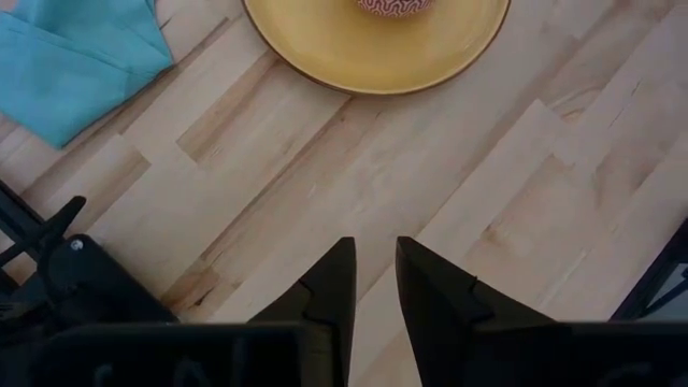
Operator: distance camera pixel (166, 111)
Robot: 33.6 centimeters
Operator: Between pixel (29, 343) and pixel (172, 195), how much farther out is the latter?
Robot: 11.0 centimeters
Operator: Tell me the distance from the camera to pixel (306, 123).
Robot: 34.5 centimeters
Operator: Give me the depth of pixel (368, 299).
Robot: 33.6 centimeters
Operator: In this picture, how far from the camera is pixel (348, 170)?
Robot: 34.5 centimeters
